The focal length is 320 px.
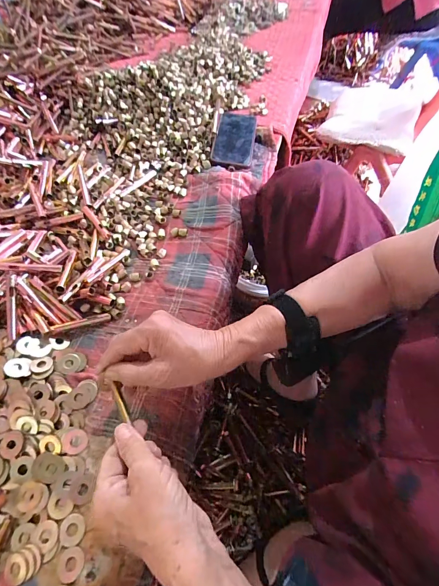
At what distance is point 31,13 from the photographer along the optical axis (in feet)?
2.535

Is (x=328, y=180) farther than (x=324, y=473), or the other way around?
(x=324, y=473)

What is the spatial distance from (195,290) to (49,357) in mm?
202

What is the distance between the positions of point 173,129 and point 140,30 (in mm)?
614

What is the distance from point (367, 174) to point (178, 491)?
117.3cm

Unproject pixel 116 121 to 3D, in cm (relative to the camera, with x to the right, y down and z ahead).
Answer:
(-21.1, -35.2, 64.1)

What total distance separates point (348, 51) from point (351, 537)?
1.914 m

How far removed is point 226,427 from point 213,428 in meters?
0.027

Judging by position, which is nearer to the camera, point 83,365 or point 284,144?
point 83,365

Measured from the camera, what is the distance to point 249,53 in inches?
30.67

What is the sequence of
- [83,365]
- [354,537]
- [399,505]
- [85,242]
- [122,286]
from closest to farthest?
1. [399,505]
2. [354,537]
3. [83,365]
4. [122,286]
5. [85,242]

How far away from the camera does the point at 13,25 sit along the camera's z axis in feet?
2.474

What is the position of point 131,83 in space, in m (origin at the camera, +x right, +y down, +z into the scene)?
(-0.183, -0.436, 0.648)

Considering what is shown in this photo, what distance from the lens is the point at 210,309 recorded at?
0.426 m

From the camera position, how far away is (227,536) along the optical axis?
1.854 ft

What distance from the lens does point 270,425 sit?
2.175ft

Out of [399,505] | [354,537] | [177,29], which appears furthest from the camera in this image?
[177,29]

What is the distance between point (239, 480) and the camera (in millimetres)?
613

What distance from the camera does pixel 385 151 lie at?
89.5 cm

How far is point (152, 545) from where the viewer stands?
22.2 cm

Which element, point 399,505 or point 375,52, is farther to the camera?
point 375,52

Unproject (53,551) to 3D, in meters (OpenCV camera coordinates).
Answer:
(-0.154, 0.239, 0.297)

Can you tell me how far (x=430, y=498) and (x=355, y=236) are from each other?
0.276 m
